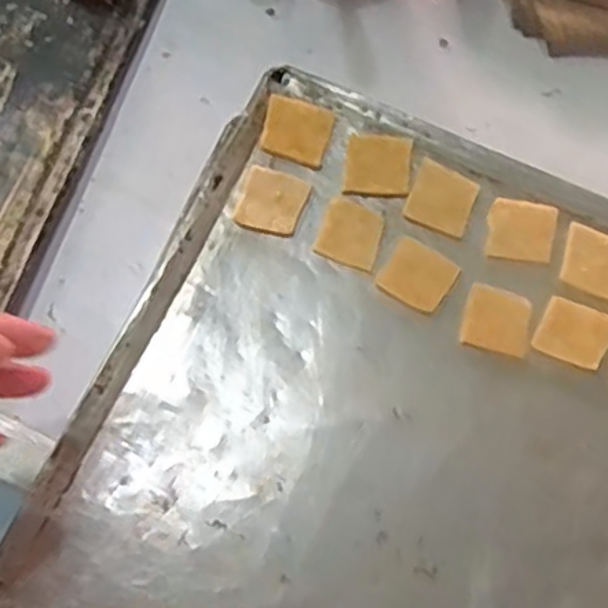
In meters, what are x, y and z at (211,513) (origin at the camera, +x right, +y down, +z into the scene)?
(-0.042, 0.095, 0.351)

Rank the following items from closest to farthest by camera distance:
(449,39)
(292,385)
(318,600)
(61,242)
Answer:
(318,600), (292,385), (61,242), (449,39)

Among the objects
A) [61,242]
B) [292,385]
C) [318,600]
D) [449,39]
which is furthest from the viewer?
[449,39]

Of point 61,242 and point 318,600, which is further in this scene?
point 61,242

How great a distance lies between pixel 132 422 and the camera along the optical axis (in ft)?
1.200

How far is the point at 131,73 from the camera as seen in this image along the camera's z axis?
17.97 inches

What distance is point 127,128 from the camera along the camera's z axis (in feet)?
1.461

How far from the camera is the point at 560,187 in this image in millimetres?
406

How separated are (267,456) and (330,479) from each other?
0.032 metres

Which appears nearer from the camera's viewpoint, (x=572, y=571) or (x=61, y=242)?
(x=572, y=571)

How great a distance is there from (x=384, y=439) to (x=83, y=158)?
22.4cm

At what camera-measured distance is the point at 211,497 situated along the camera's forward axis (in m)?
0.354

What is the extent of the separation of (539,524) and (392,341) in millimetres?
110

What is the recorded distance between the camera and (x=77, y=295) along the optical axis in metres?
0.415

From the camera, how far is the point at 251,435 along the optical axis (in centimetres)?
36.6

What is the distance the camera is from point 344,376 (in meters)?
0.376

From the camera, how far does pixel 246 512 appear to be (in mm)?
351

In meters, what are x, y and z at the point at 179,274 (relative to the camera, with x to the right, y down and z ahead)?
(-0.061, -0.014, 0.390)

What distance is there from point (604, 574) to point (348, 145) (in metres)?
0.246

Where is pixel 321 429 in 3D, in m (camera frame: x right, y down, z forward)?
(0.008, 0.060, 0.365)

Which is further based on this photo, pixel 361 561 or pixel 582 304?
pixel 582 304

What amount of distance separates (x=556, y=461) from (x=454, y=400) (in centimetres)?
5.5

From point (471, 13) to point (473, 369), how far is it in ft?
0.748
